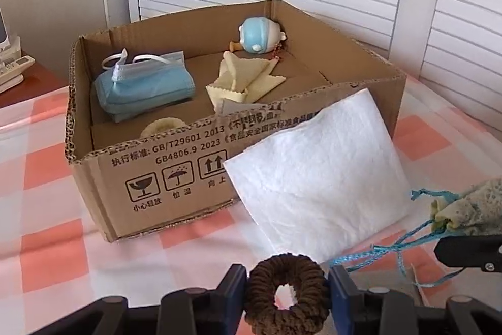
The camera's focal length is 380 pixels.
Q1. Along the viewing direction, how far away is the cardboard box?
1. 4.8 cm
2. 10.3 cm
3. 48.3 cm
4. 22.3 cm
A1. 4.

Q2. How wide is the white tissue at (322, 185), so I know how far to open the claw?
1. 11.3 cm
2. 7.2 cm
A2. 1.

